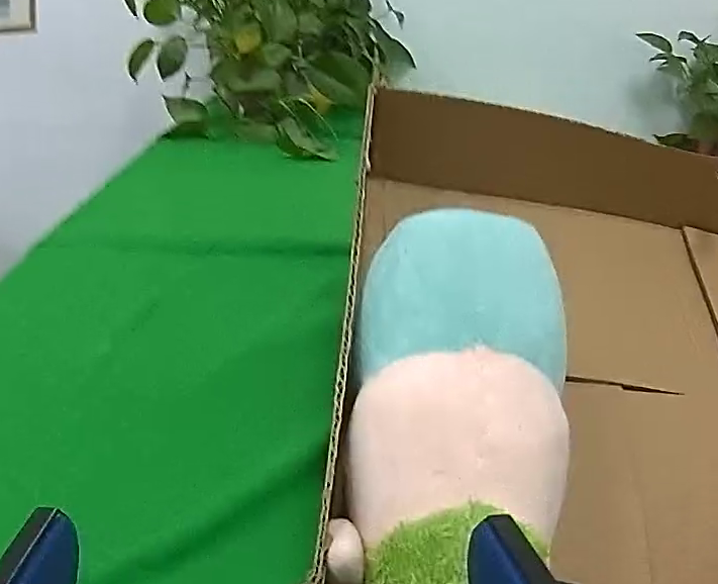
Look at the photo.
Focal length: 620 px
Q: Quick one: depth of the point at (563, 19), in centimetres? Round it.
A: 103
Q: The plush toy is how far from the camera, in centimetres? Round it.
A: 20
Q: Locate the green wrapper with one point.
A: not in the image
